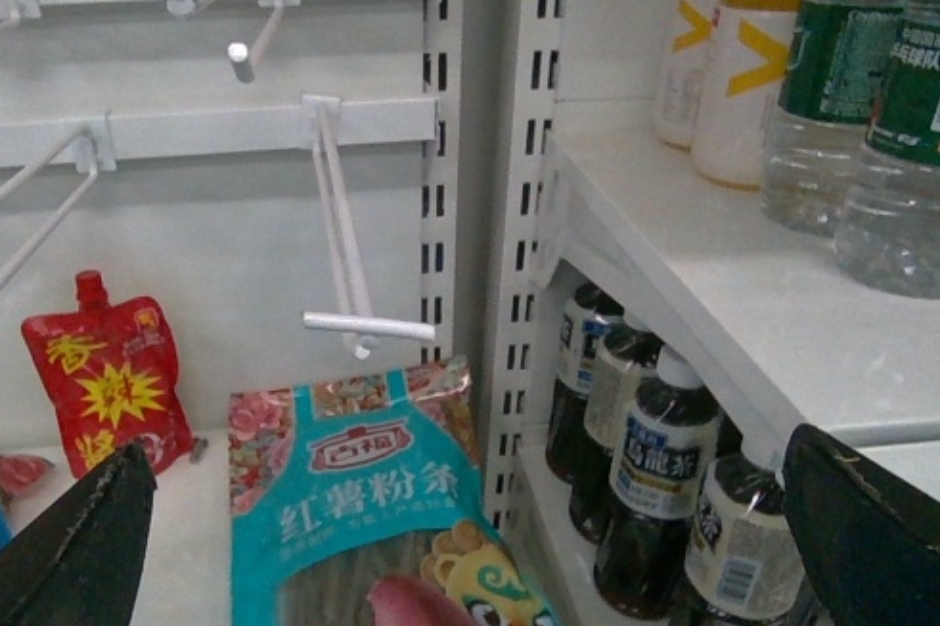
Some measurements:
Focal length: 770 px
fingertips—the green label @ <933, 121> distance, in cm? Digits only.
31.2
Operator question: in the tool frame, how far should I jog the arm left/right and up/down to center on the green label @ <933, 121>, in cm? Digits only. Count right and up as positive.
[21.2, -2.2]
